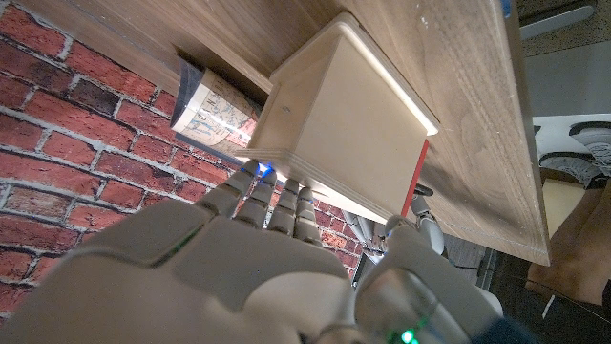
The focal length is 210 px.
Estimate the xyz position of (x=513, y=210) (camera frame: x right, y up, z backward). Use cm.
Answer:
(33.4, -4.7, -34.6)

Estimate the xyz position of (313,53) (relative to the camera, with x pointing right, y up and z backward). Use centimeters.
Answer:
(0.4, 9.2, -16.8)

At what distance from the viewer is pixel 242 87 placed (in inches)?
13.66

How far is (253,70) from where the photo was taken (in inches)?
11.01

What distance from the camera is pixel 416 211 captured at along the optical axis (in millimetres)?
323

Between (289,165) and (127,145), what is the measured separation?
2.287 ft

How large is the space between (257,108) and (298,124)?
236mm

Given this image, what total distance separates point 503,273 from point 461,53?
6.824 feet

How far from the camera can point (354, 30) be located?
0.469 feet

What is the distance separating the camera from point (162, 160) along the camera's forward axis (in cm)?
65.2

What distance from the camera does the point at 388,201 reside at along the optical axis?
0.542 feet

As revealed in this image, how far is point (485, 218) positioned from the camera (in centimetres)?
44.5

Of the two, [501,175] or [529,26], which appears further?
[529,26]

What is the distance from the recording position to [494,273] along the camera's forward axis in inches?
63.00

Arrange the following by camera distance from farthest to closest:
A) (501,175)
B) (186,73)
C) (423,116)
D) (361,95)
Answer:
(186,73) > (501,175) > (423,116) > (361,95)

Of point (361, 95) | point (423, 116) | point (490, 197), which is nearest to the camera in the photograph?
point (361, 95)

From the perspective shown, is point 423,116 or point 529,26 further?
point 529,26

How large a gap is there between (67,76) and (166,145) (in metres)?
0.24

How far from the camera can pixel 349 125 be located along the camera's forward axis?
0.14m

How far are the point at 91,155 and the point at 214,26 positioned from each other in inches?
23.20

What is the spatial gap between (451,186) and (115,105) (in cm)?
81.3

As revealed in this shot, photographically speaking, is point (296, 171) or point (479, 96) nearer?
point (296, 171)

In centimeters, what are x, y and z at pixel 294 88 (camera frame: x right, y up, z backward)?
(-1.2, 6.8, -17.2)
